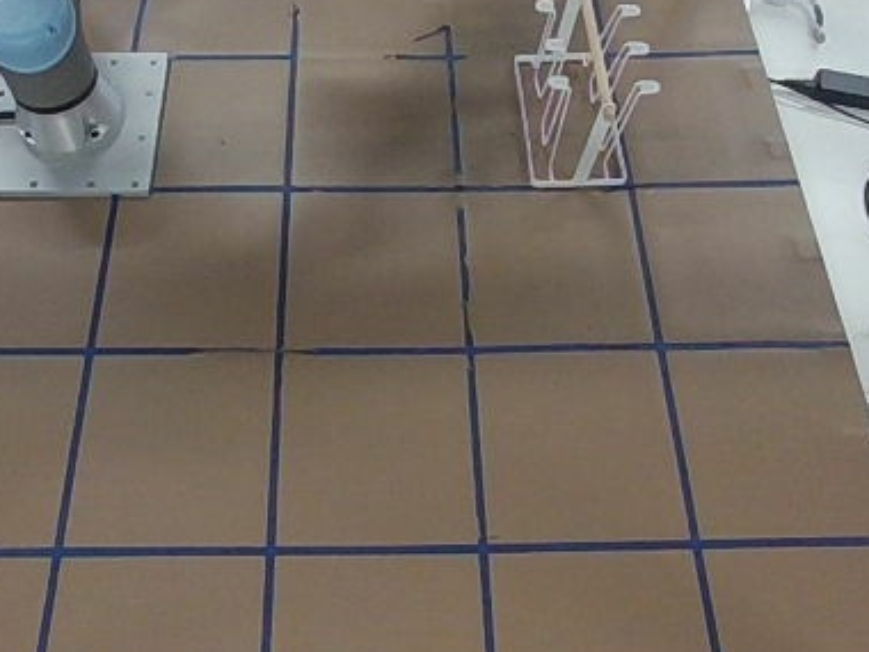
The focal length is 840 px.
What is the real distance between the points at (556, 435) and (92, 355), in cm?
58.0
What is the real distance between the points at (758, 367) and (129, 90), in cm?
93.4
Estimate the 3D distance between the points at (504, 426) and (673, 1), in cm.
76.1
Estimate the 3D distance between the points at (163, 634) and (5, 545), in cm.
20.8
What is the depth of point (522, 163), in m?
1.19
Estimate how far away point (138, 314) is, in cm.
108.7
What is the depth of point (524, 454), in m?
0.99
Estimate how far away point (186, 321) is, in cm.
108.4
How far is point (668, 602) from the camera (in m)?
0.91
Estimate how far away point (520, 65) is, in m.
1.28
